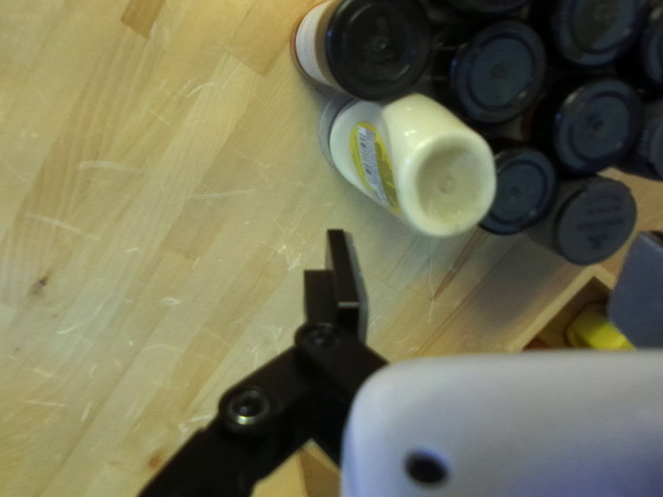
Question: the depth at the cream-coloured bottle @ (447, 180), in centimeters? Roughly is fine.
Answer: 19 cm

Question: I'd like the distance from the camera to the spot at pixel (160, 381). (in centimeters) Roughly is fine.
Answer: 35 cm

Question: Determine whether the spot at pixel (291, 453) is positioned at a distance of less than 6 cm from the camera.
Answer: no

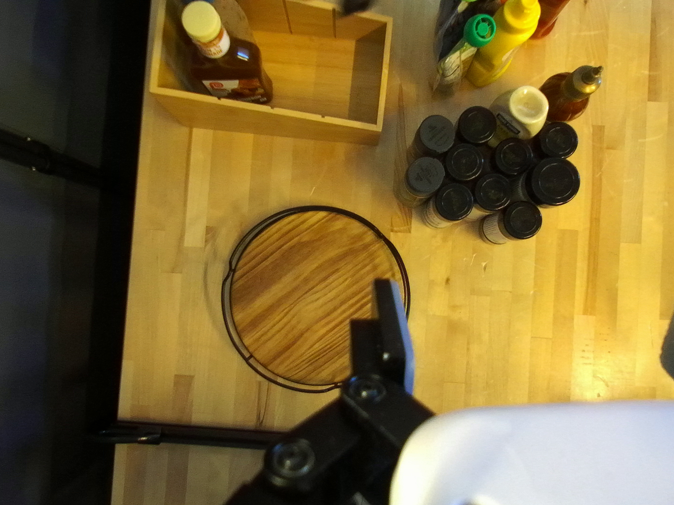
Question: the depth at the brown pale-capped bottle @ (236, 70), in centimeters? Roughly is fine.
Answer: 55 cm

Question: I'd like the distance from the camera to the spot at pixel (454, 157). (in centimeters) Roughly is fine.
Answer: 57 cm

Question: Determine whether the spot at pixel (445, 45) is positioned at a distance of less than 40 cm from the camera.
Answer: no

